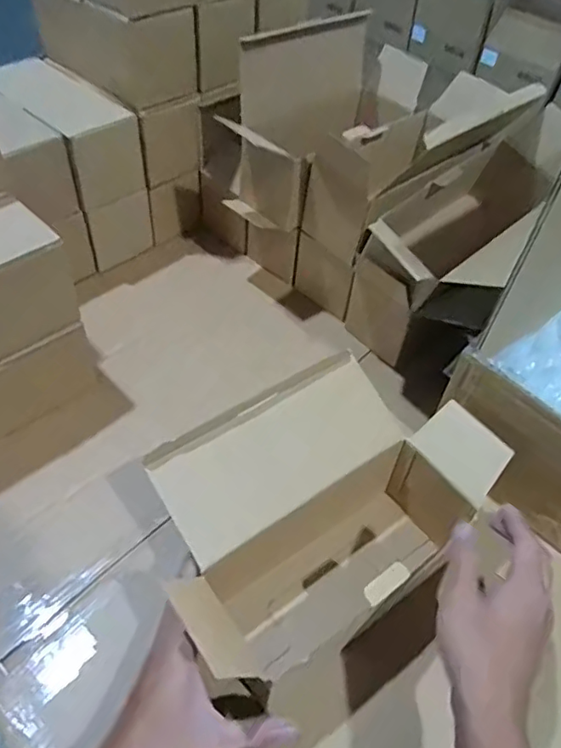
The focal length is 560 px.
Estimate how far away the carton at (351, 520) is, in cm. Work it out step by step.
Opposite edges: (173, 606), (497, 435)
Actual size: about 31.9 cm
Size in pixels = sqrt((497 - 173)^2 + (606 - 435)^2) = 366 px
Distance = focal length * actual size / size in pixels = 560 * 31.9 / 366 = 48.8 cm
